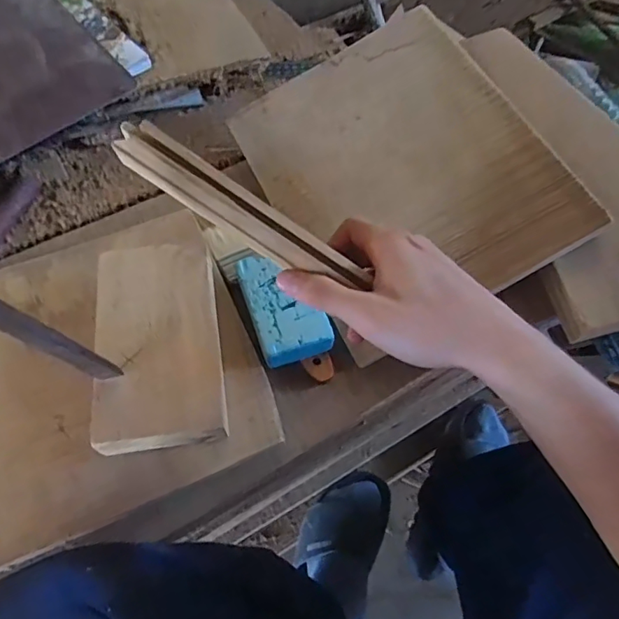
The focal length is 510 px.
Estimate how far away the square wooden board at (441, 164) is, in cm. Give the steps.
Edges: (322, 63), (508, 288)
Physical size: about 27.4 cm
Size in pixels = sqrt((508 - 322)^2 + (288 - 63)^2) = 292 px
Distance = focal length * physical size / size in pixels = 510 * 27.4 / 292 = 47.9 cm
